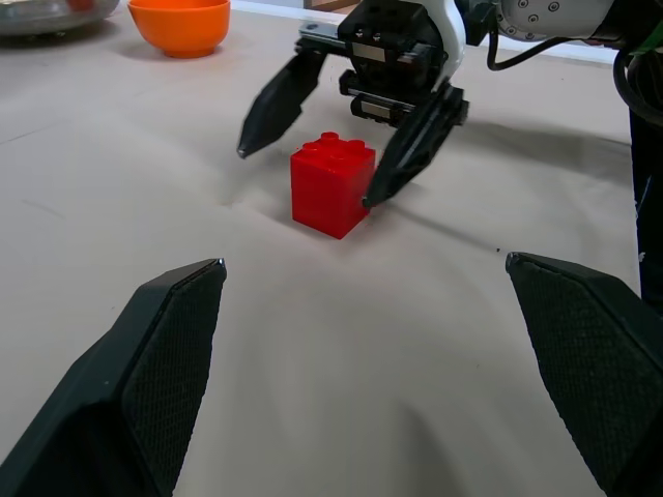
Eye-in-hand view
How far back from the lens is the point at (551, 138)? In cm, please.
32.1 centimeters.
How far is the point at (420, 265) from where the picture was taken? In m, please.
0.200 meters from the camera.
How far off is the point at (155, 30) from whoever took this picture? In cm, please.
The point at (155, 30) sits about 42.2 centimeters away.
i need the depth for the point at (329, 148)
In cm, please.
Looks like 20.7 centimeters.
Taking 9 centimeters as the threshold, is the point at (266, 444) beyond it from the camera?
yes
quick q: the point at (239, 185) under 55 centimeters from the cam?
yes
